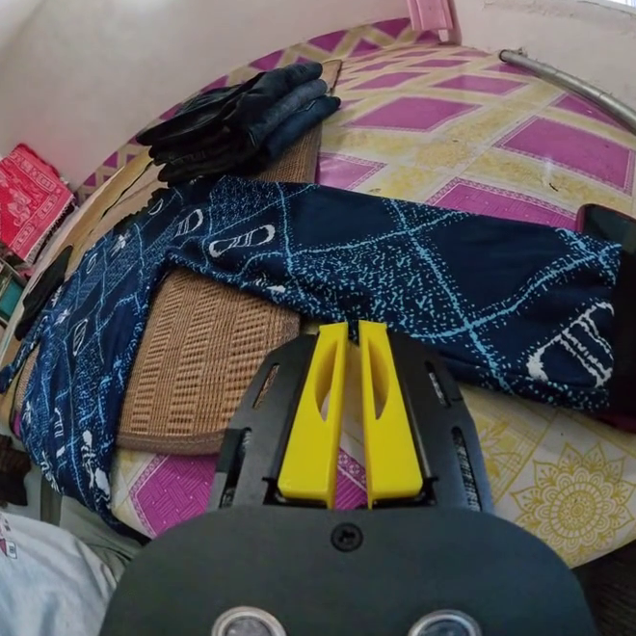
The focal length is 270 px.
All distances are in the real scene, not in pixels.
| dist pixel (x=520, y=227) to pixel (x=444, y=193) | 4.7 in |
| sensor-to-pixel (x=444, y=193) distance | 11.8 in |
| distance pixel (x=199, y=356) to pixel (x=497, y=237) | 13.2 in |
| pixel (x=251, y=300) distance from lens | 11.8 in |
| pixel (x=497, y=237) distance to camera | 8.8 in |
| less depth (pixel (x=205, y=173) vs pixel (x=520, y=227)) | pixel (x=520, y=227) |
